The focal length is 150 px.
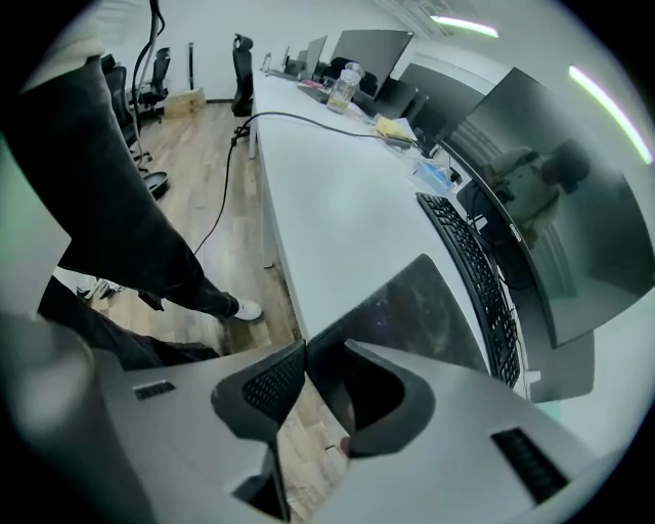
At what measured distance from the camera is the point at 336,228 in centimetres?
15.6

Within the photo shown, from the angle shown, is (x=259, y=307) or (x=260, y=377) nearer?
(x=260, y=377)

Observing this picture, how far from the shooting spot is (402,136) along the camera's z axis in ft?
1.308

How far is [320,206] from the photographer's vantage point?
16.3cm

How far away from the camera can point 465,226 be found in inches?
10.01

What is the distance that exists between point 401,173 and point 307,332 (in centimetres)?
37.7

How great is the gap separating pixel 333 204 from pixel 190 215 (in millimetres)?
1081

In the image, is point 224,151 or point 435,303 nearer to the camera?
point 435,303

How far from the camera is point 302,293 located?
0.378ft

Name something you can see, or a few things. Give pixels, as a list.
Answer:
- black keyboard (475, 276)

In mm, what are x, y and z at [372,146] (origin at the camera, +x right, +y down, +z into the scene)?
(115, -302, 330)

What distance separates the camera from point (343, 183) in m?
0.199

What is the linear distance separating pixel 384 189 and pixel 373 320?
212mm

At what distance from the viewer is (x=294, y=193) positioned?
15.9 centimetres

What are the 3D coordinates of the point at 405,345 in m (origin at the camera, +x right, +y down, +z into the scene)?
(0.068, 0.069, 0.116)

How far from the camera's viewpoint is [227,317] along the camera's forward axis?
0.608m

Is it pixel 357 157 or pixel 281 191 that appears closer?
pixel 281 191

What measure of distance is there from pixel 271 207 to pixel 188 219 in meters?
1.036
